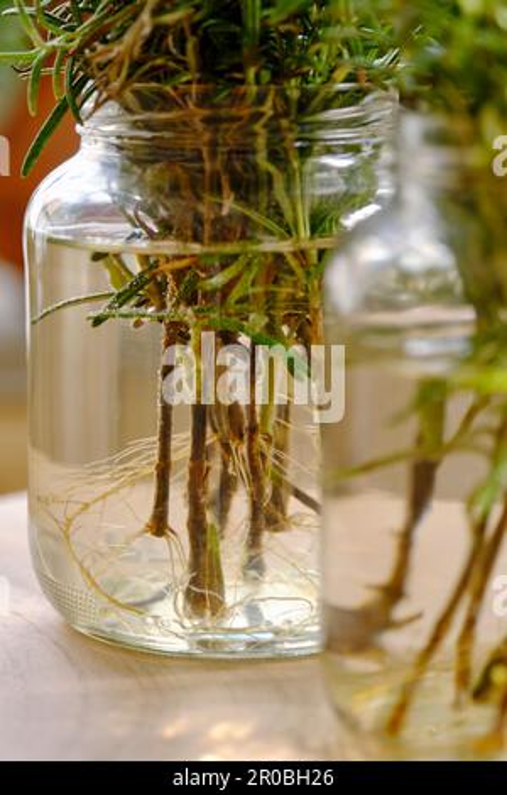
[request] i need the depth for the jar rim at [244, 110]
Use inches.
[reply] 21.0in
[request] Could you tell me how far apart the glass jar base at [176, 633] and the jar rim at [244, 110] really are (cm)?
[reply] 13.5cm
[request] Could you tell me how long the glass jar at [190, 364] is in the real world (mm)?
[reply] 141mm
